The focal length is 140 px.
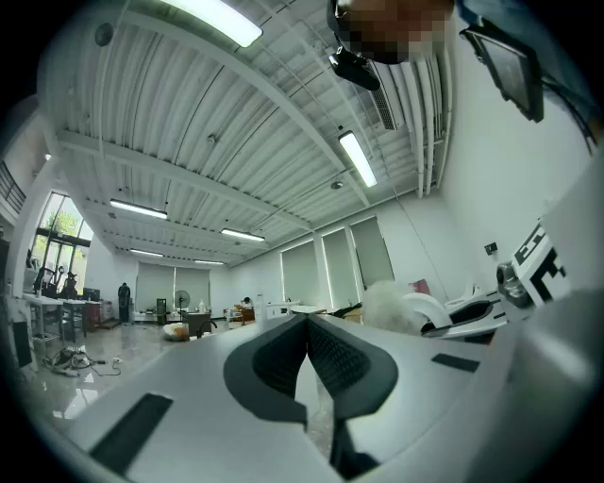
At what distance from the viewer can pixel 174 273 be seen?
464.9 cm

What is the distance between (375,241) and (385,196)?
3.385ft

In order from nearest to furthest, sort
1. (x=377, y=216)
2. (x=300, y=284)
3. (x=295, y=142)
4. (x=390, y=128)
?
(x=390, y=128) < (x=295, y=142) < (x=377, y=216) < (x=300, y=284)

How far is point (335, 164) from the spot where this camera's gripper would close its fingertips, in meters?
2.141

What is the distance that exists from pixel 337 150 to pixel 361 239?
2172mm

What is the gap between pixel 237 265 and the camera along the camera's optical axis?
600.0cm

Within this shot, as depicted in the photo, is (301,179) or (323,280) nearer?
(301,179)

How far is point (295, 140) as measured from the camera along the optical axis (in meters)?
1.630

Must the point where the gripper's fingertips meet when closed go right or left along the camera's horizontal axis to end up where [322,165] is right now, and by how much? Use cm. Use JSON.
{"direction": "right", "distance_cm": 28.6}

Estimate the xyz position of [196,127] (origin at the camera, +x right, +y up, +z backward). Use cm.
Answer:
(-126.5, 136.7, -116.7)

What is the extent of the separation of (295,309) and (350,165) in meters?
3.292

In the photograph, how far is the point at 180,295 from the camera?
460.4 cm

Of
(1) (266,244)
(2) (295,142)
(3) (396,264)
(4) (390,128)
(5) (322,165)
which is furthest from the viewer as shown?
(1) (266,244)

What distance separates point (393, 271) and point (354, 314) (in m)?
1.572

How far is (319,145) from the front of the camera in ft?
4.992

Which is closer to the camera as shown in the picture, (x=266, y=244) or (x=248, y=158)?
(x=248, y=158)

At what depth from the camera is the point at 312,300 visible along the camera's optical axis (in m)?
3.783

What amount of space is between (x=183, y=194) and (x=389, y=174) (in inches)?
153.11

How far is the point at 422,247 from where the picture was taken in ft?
7.764

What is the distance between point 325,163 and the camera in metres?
2.074

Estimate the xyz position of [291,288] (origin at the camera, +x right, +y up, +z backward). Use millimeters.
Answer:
(-396, -1411, -4318)

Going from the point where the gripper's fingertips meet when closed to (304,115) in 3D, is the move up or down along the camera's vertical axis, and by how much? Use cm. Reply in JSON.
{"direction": "up", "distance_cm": 141.2}

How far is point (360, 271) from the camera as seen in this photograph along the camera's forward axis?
3.221 metres

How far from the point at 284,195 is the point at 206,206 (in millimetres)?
1645

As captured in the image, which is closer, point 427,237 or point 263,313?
point 427,237

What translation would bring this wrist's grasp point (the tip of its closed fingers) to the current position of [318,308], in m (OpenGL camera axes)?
(0.354, -1.581, -3.223)

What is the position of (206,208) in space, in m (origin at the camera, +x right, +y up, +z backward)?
(-2.072, 0.727, -2.642)
